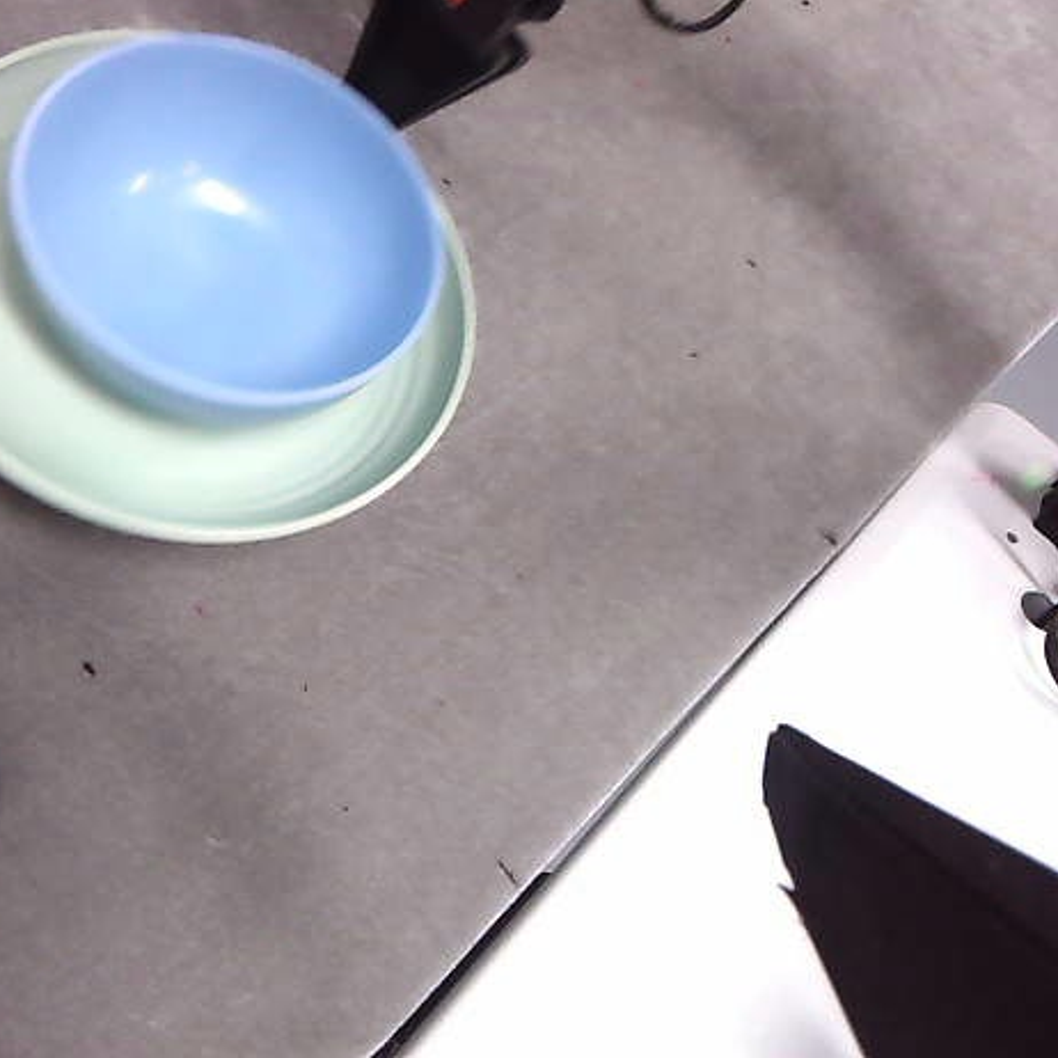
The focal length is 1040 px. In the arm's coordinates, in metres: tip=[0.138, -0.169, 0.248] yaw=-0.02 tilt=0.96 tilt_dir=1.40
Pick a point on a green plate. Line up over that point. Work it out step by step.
Green plate: at (124, 468)
Spot straight below the gripper: (227, 1028)
Gap right in the image ≈ -0.053 m
Gap up in the image ≈ 0.176 m
Image right, in the arm's axes = (cos(yaw), sin(yaw)) = (cos(-0.02), sin(-0.02)) = (1.000, -0.020)
Image up, in the arm's axes = (-sin(yaw), cos(yaw)) = (0.020, 1.000)
Move = gap right × image right + gap up × image up = -0.053 × (1.000, -0.020) + 0.176 × (0.020, 1.000) = (-0.049, 0.177) m
Target = tip + move = (0.138, -0.169) + (-0.049, 0.177) = (0.089, 0.008) m
Length of the move = √((-0.049)² + 0.177²) = 0.184 m
Lined up already (within 0.02 m)? 0.184 ≥ 0.02, so no
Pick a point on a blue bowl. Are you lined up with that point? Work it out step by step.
Blue bowl: at (225, 220)
Spot straight below the gripper: (227, 1028)
Gap right in the image ≈ -0.027 m
Gap up in the image ≈ 0.286 m
Image right, in the arm's axes = (cos(yaw), sin(yaw)) = (cos(-0.02), sin(-0.02)) = (1.000, -0.020)
Image up, in the arm's axes = (-sin(yaw), cos(yaw)) = (0.020, 1.000)
Move = gap right × image right + gap up × image up = -0.027 × (1.000, -0.020) + 0.286 × (0.020, 1.000) = (-0.021, 0.287) m
Target = tip + move = (0.138, -0.169) + (-0.021, 0.287) = (0.117, 0.118) m
Length of the move = √((-0.021)² + 0.287²) = 0.288 m
Lined up (within 0.02 m)? 0.288 ≥ 0.02, so no
